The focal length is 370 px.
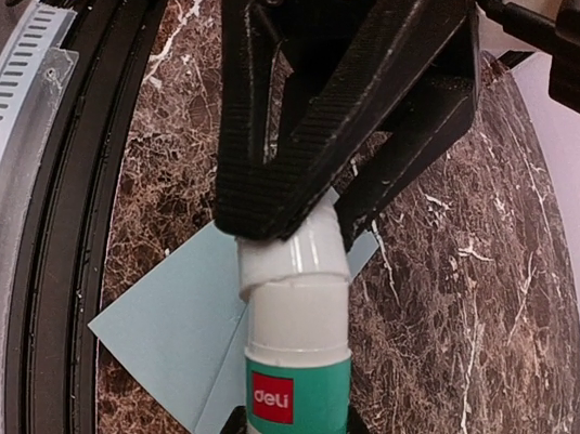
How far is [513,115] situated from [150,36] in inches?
24.98

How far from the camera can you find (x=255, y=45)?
87mm

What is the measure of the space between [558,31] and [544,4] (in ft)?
0.07

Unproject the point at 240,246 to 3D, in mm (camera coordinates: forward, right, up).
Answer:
(79, -11, -6)

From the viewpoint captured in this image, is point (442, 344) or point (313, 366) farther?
point (442, 344)

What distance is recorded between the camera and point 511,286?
411 millimetres

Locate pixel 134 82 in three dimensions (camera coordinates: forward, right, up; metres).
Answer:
(0.273, -0.126, 0.110)

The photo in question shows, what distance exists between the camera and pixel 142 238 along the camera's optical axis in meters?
0.24

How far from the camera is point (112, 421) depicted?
18.5 centimetres

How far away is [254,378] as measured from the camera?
0.227 feet

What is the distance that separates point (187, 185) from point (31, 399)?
0.18 m

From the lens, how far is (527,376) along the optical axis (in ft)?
1.23

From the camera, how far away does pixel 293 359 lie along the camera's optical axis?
0.217ft

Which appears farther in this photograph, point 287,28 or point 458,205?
point 458,205

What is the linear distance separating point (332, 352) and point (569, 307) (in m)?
0.63

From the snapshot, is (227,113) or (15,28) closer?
(227,113)

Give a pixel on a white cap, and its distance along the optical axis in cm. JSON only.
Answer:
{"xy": [293, 260], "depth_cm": 7.1}

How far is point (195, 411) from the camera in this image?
0.20m
